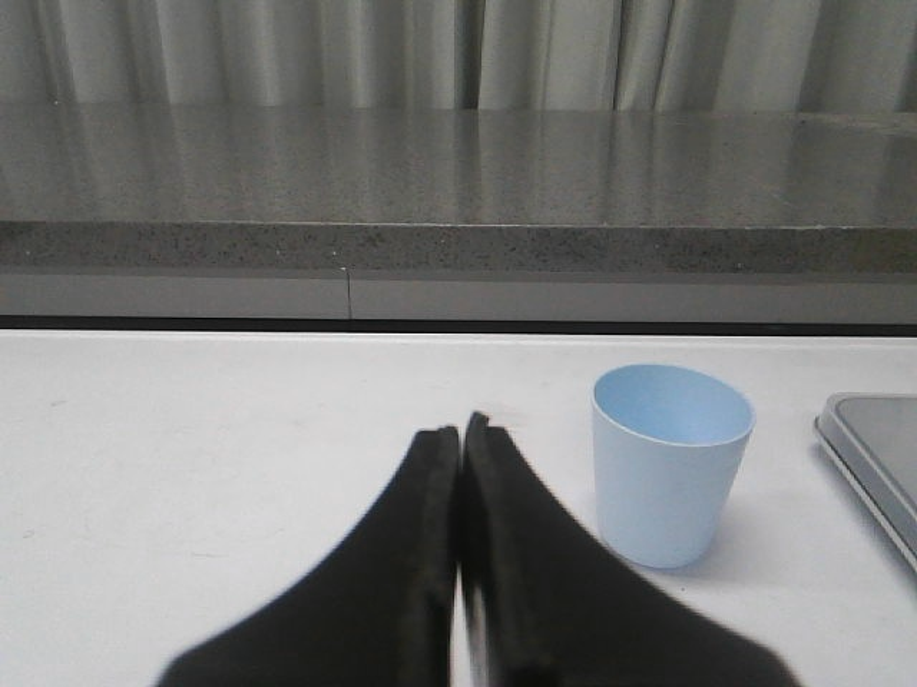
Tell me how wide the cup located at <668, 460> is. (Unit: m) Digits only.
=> 0.068
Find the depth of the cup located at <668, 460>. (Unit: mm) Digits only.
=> 317
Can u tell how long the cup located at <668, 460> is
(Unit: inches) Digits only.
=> 4.0
